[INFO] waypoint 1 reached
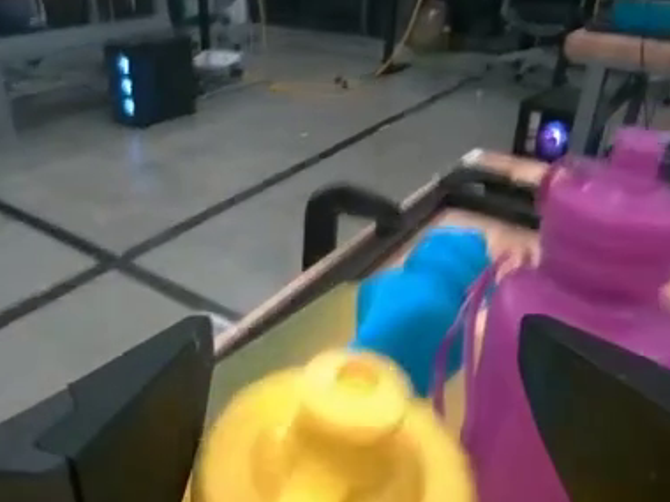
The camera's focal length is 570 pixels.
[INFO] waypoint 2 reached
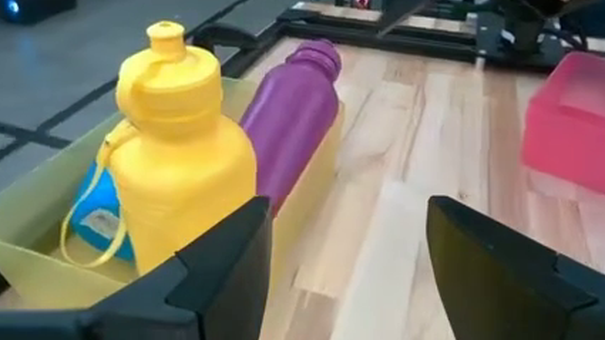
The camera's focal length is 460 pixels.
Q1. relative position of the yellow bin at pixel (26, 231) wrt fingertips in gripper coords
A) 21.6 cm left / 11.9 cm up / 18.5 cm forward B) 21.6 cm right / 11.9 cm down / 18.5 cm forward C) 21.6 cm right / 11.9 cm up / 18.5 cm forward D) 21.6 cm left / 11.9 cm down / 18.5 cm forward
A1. D) 21.6 cm left / 11.9 cm down / 18.5 cm forward

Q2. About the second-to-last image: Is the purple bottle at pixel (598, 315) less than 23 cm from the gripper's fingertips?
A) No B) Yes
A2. B) Yes

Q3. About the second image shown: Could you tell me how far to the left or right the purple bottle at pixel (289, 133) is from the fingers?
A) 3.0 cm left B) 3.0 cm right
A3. A) 3.0 cm left

